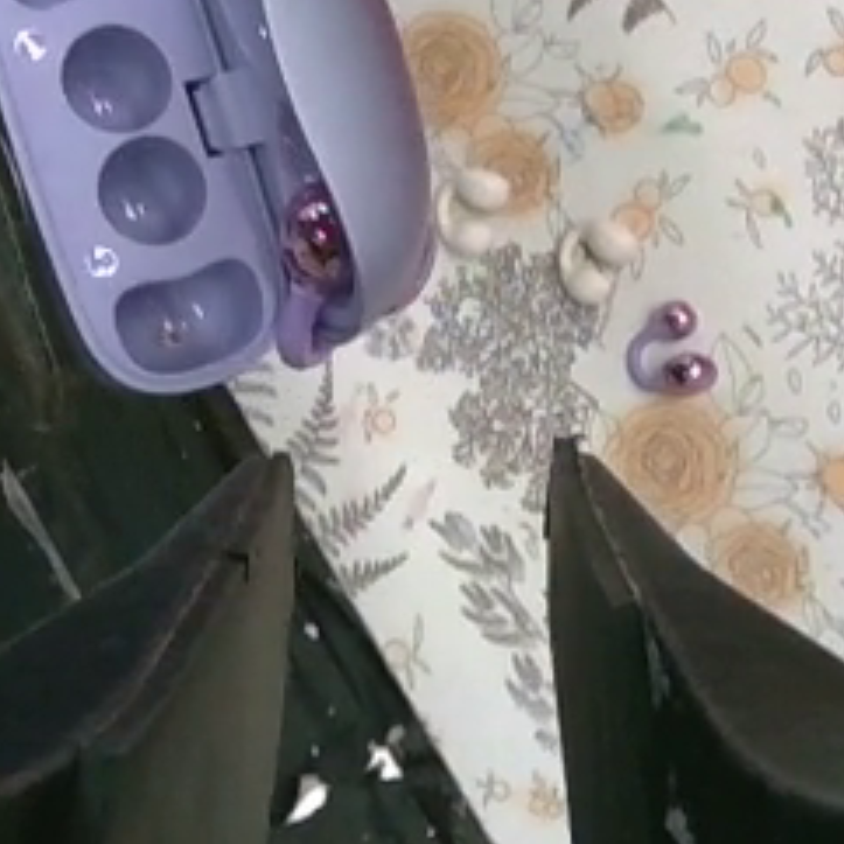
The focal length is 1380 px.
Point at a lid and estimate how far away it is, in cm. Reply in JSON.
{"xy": [302, 12], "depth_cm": 15.4}
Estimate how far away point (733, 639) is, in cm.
9.3
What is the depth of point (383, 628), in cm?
43.5
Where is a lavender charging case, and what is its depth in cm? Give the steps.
Location: (201, 64)
Edges: (20, 169), (399, 43)
Span in the image = √((399 − 20)² + (169 − 43)²) = 399 px
Physical span ≈ 4.8 cm
Depth = focal length × physical span / span in the image = 1380 × 4.8 / 399 = 16.6 cm
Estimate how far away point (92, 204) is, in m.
0.165
